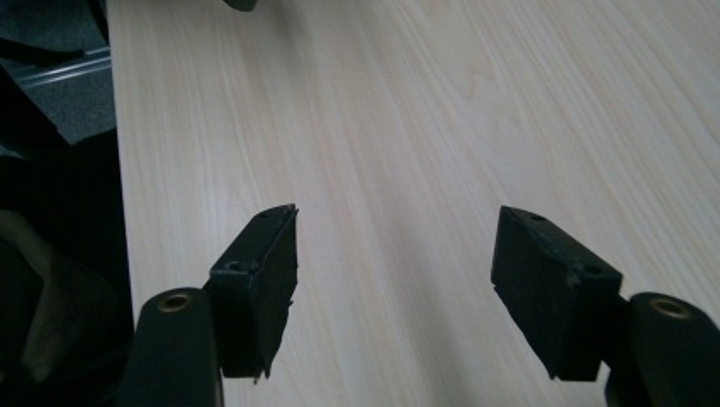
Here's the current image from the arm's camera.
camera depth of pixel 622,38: 10.1 inches
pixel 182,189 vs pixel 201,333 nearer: pixel 201,333
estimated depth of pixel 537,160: 9.0 inches
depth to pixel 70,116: 41.2 inches
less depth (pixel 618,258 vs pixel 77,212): pixel 618,258
